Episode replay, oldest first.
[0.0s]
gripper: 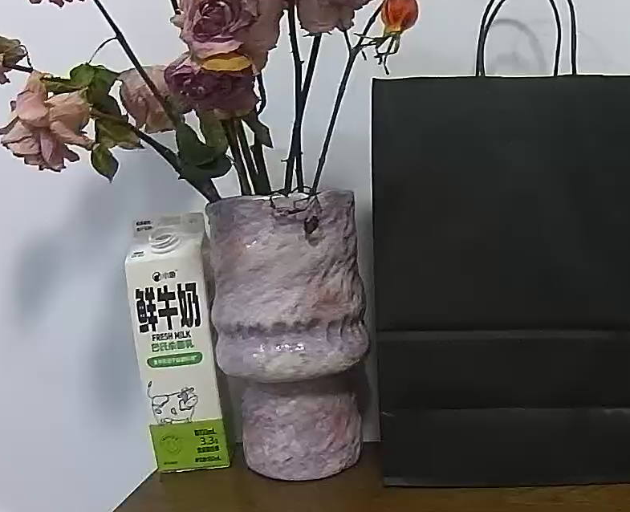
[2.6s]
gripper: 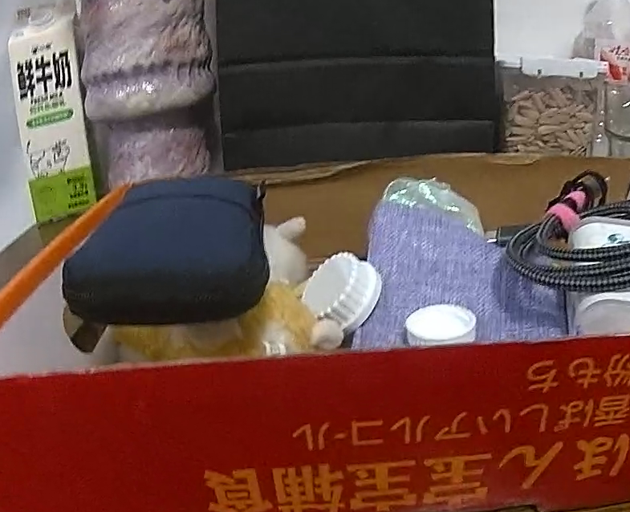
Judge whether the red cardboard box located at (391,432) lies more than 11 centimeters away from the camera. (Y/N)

Y

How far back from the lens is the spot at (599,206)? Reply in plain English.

28.7 centimeters, roughly.

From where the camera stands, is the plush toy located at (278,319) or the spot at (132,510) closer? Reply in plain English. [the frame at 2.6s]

It looks like the spot at (132,510) is nearer.

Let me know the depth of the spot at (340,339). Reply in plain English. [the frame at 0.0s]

Looks like 49.1 centimeters.

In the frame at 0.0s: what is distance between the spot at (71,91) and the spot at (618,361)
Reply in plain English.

47.6 centimeters

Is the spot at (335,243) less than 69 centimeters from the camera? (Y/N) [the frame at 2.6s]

Y

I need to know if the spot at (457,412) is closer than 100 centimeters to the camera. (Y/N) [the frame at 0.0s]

Y

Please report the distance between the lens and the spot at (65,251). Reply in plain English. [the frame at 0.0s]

Roughly 67.9 centimeters.

